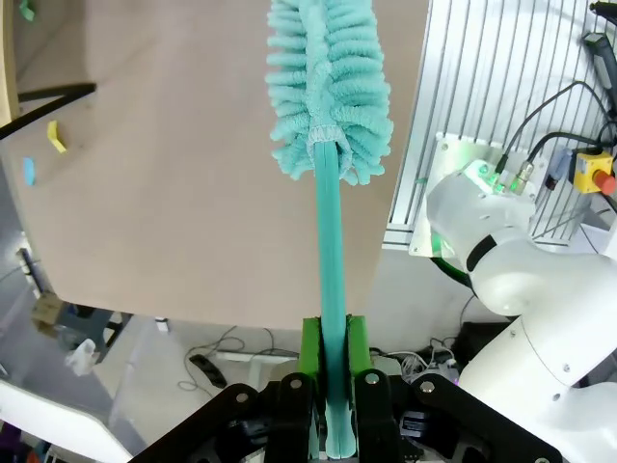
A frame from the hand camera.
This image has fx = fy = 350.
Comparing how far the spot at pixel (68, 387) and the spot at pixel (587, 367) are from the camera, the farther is the spot at pixel (68, 387).
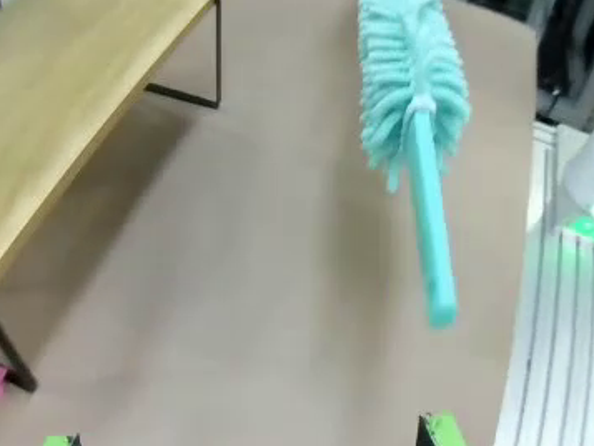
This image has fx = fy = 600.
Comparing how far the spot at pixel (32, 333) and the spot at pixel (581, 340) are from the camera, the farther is the spot at pixel (581, 340).
